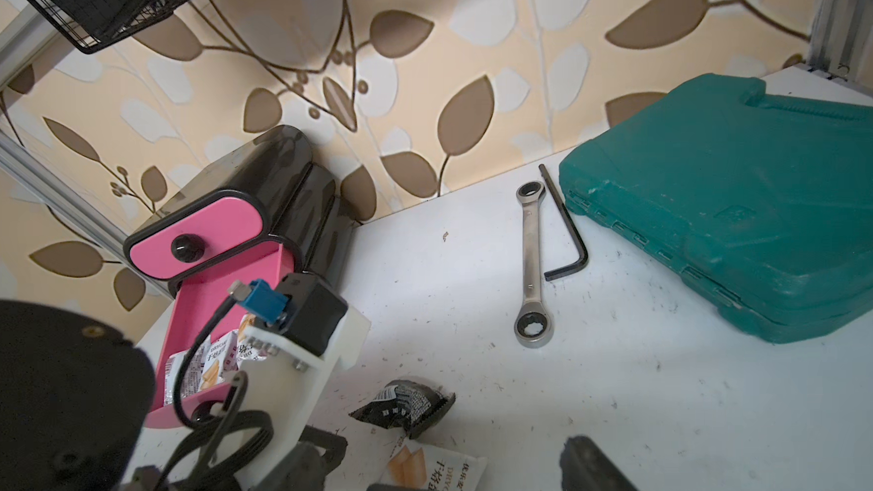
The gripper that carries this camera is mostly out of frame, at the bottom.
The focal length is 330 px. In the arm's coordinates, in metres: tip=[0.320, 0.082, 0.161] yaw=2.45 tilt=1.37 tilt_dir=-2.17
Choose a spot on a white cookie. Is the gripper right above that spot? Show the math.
White cookie: at (441, 474)
Spot straight below the gripper: below the image
Error right in the image ≈ -0.067 m
Error up in the image ≈ 0.062 m
Image right, in the arm's axes = (cos(yaw), sin(yaw)) = (cos(2.45), sin(2.45)) = (-0.770, 0.638)
Image up, in the arm's axes = (-sin(yaw), cos(yaw)) = (-0.638, -0.770)
Move = error right × image right + error up × image up = -0.067 × (-0.770, 0.638) + 0.062 × (-0.638, -0.770) = (0.012, -0.090) m
Goal = tip + move = (0.320, 0.082) + (0.012, -0.090) = (0.332, -0.008) m
Distance to move = √(0.012² + (-0.090)²) = 0.091 m
Lined up (within 0.02 m)? 0.091 ≥ 0.02, so no
